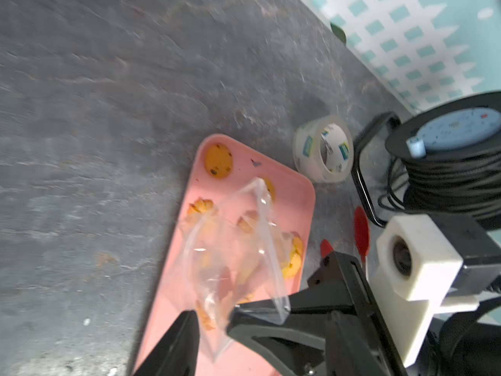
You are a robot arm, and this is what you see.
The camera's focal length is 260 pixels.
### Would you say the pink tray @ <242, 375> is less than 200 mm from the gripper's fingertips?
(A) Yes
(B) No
(B) No

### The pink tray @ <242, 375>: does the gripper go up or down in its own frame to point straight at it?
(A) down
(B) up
(A) down

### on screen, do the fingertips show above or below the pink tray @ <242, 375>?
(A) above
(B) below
(A) above

